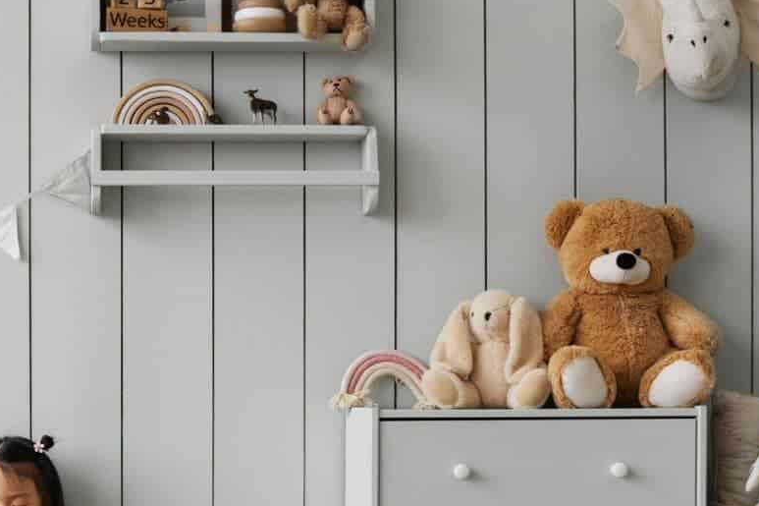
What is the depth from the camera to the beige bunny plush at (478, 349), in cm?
263.3
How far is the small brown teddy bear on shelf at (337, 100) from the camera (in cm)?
269.3
